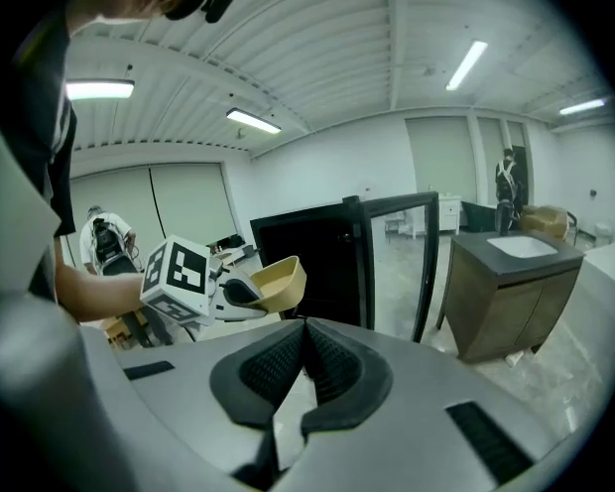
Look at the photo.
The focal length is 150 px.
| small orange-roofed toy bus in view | No |
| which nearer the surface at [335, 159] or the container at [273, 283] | The container at [273, 283] |
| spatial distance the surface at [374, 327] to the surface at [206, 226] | 3.67 m |
